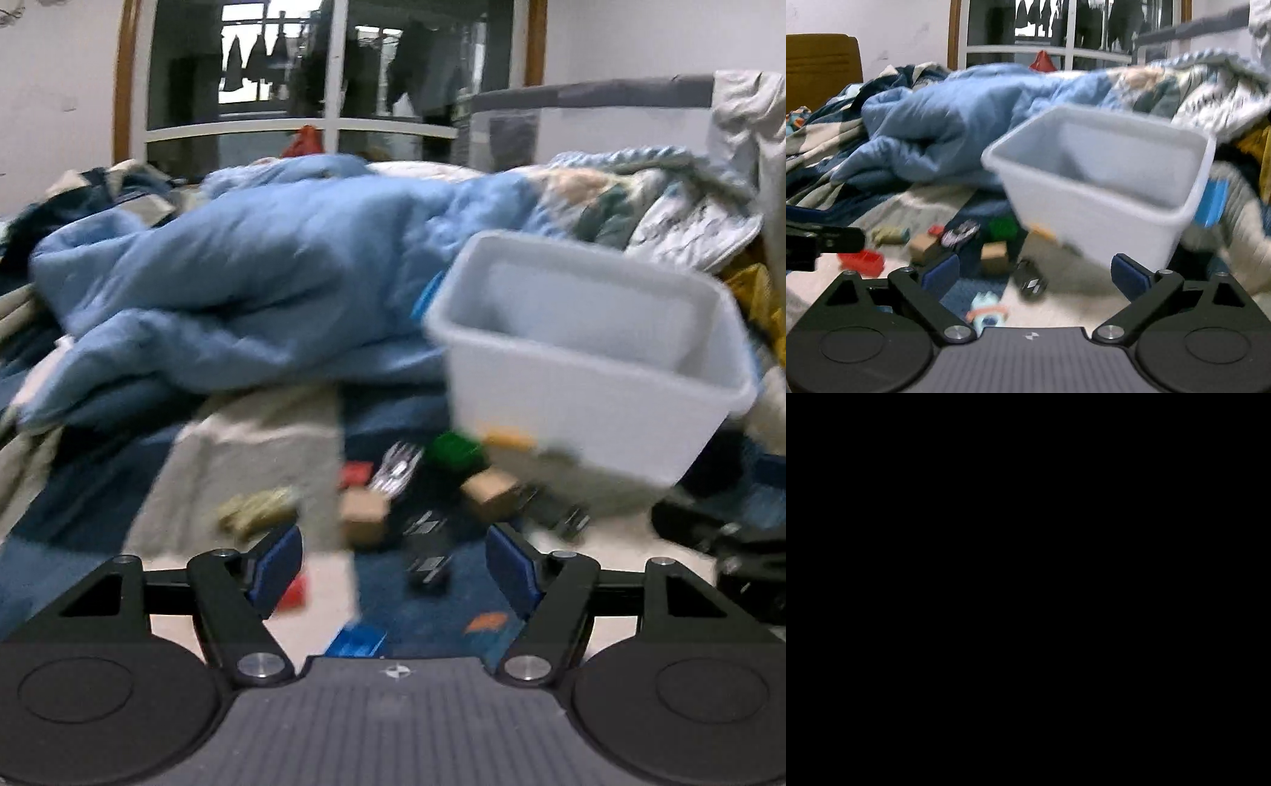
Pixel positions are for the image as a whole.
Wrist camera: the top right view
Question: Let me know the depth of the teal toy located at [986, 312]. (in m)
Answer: Around 0.240 metres

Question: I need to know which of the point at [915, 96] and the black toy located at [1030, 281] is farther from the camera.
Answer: The point at [915, 96]

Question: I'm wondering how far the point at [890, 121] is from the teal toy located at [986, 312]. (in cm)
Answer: Around 43.8 centimetres

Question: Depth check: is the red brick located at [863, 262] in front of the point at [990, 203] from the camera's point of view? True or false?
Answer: True

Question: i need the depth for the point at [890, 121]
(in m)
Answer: Around 0.476 metres

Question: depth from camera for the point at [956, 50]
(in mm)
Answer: Around 2142 millimetres

